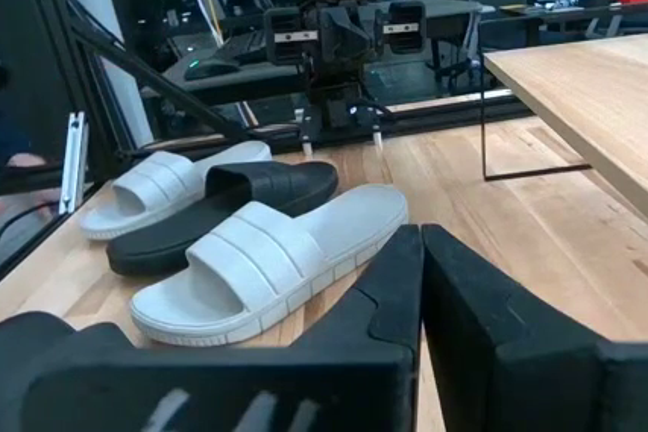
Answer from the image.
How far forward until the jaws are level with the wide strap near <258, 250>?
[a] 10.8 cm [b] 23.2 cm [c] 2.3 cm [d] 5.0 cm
b
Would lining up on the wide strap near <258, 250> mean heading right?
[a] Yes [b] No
b
